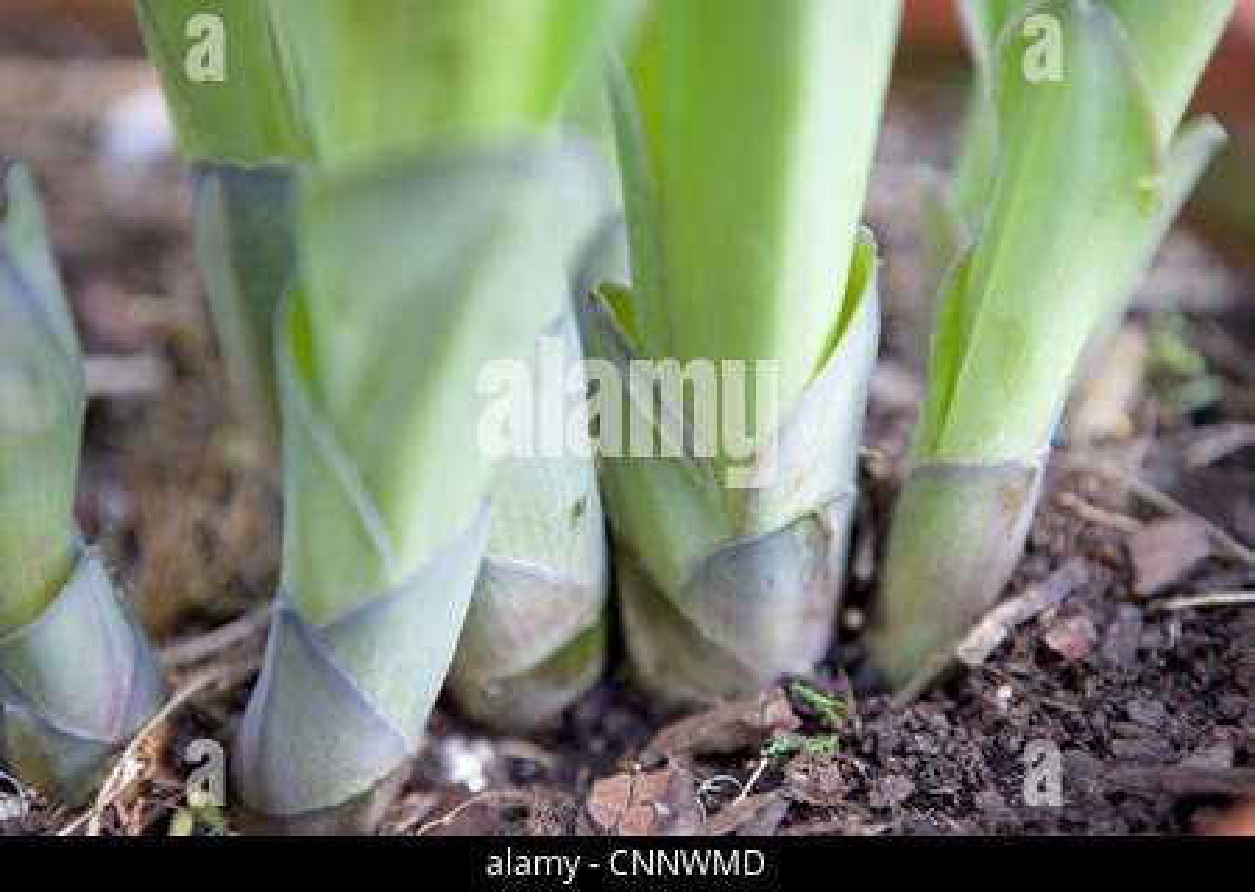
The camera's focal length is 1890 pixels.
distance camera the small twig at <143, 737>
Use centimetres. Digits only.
22.8

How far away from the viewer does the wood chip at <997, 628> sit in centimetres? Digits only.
23.4

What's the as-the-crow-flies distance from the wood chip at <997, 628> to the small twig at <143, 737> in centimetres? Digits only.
10.5

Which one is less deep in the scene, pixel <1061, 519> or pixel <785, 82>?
pixel <785, 82>

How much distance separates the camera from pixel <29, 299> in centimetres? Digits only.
20.2

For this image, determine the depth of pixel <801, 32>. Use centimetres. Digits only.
18.2

